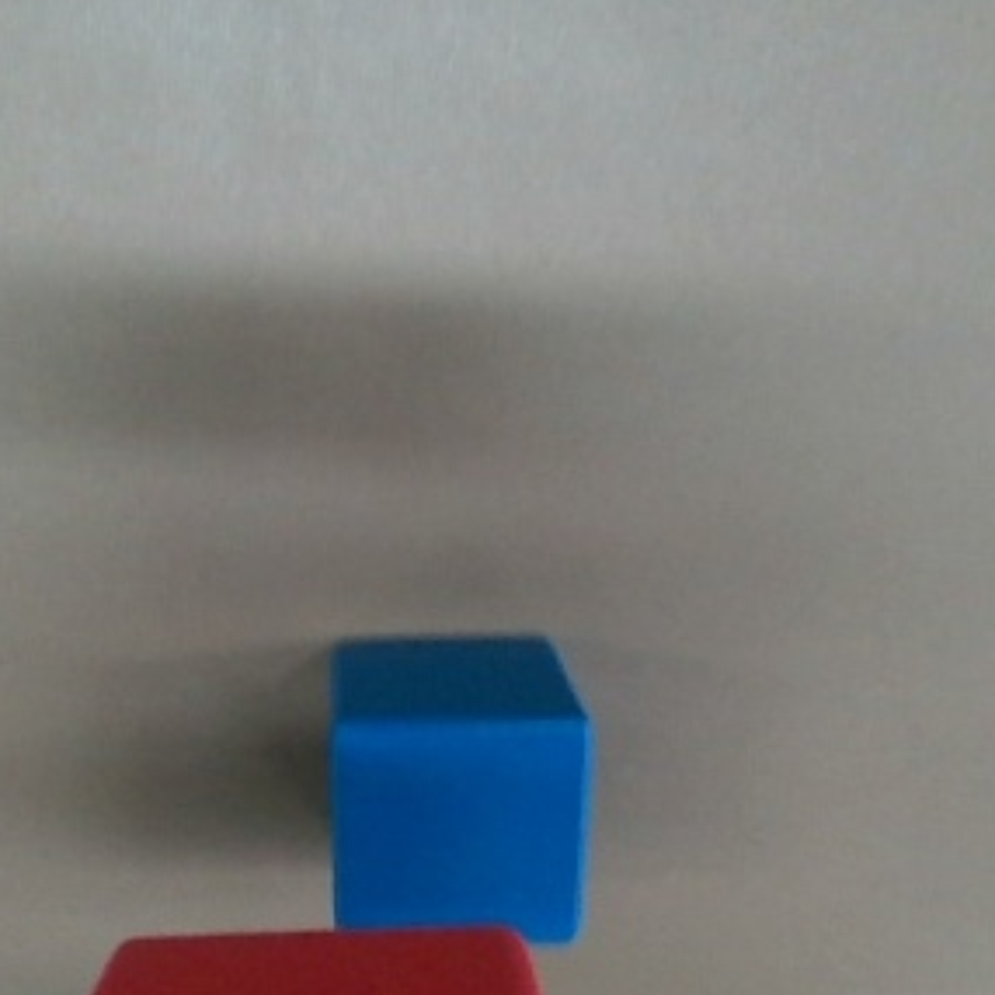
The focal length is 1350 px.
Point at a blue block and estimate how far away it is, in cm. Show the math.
Position in the image: (460, 732)
Edges: (332, 789), (589, 789)
Size in the image = 589 - 332 = 257 px
Real size ~ 4.9 cm
Depth = focal length * real size / size in the image = 1350 * 4.9 / 257 = 25.7 cm
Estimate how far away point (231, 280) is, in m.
0.270
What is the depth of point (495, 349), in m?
0.277
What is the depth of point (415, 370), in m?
0.278
